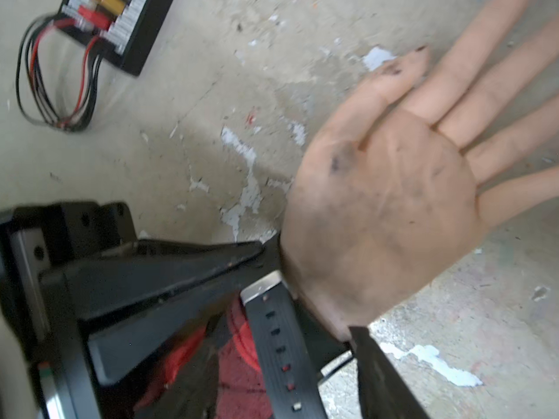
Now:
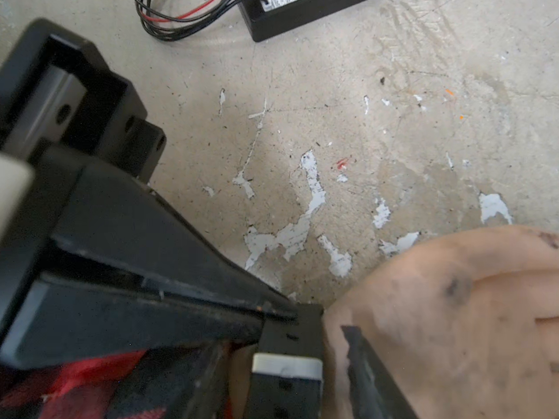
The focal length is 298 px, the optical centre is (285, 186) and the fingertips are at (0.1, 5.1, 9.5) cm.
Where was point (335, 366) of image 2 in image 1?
[295, 264]
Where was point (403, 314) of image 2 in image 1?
[314, 204]
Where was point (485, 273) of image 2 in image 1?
[361, 131]
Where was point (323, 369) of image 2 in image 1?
[283, 272]
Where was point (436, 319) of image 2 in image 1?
[337, 191]
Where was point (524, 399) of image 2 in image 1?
[441, 191]
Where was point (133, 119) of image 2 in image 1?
[85, 215]
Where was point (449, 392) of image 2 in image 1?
[381, 225]
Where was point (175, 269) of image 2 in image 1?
[158, 282]
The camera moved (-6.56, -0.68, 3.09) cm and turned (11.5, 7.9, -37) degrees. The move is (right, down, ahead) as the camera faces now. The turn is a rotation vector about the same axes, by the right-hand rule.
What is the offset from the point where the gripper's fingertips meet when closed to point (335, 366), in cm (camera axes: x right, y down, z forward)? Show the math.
Same point in image 1: (295, 264)
Lens distortion: small
Corrected for the turn = (295, 264) rotated by (-11.5, -7.9, 37) degrees = (182, 306)
Shift in x = 182 - 335 = -153 px
Pixels from centre = 182 - 285 = -103 px
Depth = (focal length * move right - pixels from centre * move ahead) / shift = (298 * (-6.56) - (-103) * 3.09) / (-153) = (-1954.88 - (-318.27)) / (-153) = -1636.61 / (-153) = 10.7 cm
Right of the camera ~ 1.8 cm
Down from the camera ~ 6.1 cm
From the fingertips = (right, down, depth) - fingertips = (1.8, 6.1, 10.7) - (0.1, 5.1, 9.5) = (1.7, 1.0, 1.2) cm
Would the fingertips close on that exact spot? maybe
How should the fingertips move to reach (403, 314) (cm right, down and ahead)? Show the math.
Same point in image 1: (314, 204)
Lens distortion: small
Corrected for the turn = (314, 204) rotated by (-11.5, -7.9, 37) degrees = (239, 263)
Shift in x = 239 - 403 = -164 px
Pixels from centre = 239 - 285 = -46 px
Depth = (focal length * move right - pixels from centre * move ahead) / shift = (298 * (-6.56) - (-46) * 3.09) / (-164) = (-1954.88 - (-142.14)) / (-164) = -1812.74 / (-164) = 11.1 cm
Right of the camera ~ 4.4 cm
Down from the camera ~ 4.4 cm
From the fingertips = (right, down, depth) - fingertips = (4.4, 4.4, 11.1) - (0.1, 5.1, 9.5) = (4.3, -0.7, 1.6) cm
Would the fingertips close on that exact spot? no
